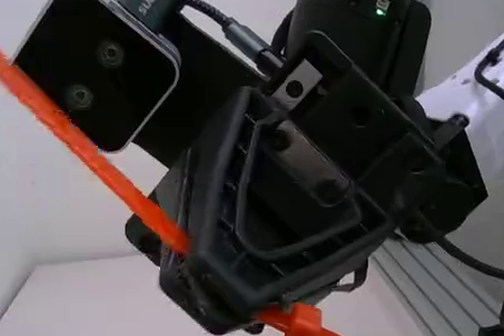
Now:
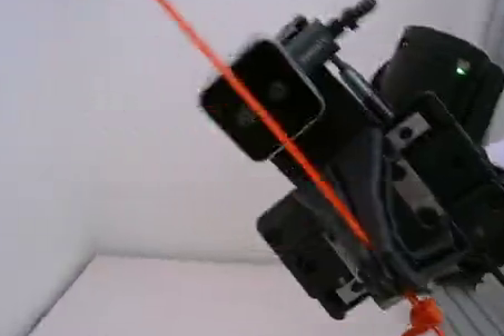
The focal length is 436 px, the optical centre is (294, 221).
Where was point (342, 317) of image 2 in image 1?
moved
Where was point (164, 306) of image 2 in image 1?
[115, 307]
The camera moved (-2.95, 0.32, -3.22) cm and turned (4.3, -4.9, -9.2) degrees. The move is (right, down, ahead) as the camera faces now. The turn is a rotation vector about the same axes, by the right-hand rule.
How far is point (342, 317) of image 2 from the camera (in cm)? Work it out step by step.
Match in image 1: it moved, so can't triangulate
Depth by eye: about 21.6 cm
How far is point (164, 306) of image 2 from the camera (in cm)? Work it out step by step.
Match in image 1: (115, 307)
Lens distortion: small
Corrected for the turn = (115, 307) rotated by (-4.3, 4.9, 9.2) degrees = (141, 312)
Disparity in x = 141 - 164 = -23 px
Pixels from centre = 141 - 294 = -153 px
Depth = (focal length * move right - pixels from centre * move ahead) / disparity = (436 * (-2.95) - (-153) * (-3.22)) / (-23) = (-1286.2 - 492.66) / (-23) = -1778.86 / (-23) = 77.3 cm
